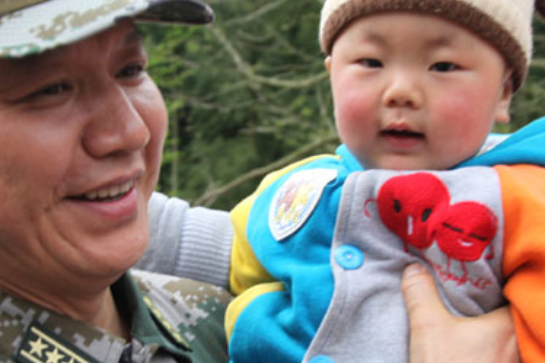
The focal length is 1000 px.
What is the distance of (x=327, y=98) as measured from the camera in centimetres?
729

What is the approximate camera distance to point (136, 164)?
1.40 metres

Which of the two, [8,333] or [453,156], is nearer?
[8,333]

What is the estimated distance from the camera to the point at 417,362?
4.89 ft

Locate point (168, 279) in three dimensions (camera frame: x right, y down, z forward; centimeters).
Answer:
(-19, 18, 181)

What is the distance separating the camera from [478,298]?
1.58 meters

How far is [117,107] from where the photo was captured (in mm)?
1367

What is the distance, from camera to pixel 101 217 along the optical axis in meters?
1.35

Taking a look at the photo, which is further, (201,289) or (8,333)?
(201,289)

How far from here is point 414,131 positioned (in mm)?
1689

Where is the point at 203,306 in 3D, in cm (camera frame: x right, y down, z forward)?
(-12, 22, 176)

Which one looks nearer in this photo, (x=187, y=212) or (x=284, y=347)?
(x=284, y=347)

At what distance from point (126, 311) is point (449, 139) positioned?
602 millimetres

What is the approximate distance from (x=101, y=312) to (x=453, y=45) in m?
0.72

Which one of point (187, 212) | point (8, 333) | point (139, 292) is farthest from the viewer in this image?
point (187, 212)

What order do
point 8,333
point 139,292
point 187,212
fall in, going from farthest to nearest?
1. point 187,212
2. point 139,292
3. point 8,333

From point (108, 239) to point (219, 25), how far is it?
6325 mm

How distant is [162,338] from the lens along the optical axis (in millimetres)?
1511

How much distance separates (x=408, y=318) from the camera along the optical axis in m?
1.55

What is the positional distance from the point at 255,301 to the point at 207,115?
9359mm

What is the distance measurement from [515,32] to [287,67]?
18.7ft

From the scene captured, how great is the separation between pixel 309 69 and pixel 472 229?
20.5 feet

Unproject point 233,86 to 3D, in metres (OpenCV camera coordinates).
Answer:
(-0.27, -0.66, 7.09)
